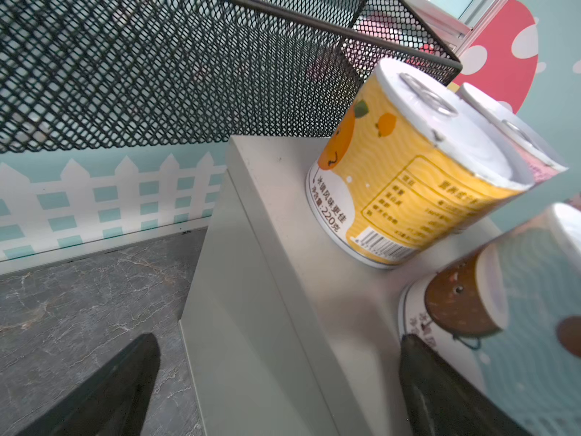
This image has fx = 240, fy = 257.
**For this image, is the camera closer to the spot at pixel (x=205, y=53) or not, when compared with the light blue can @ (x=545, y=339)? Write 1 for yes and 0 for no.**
0

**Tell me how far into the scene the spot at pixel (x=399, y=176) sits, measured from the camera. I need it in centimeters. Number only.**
8.8

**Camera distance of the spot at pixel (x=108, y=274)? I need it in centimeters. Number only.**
37.4

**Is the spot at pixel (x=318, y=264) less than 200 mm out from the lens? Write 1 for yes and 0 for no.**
1

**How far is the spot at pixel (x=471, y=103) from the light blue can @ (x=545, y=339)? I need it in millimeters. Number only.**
126

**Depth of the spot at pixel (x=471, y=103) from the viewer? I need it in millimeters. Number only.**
146

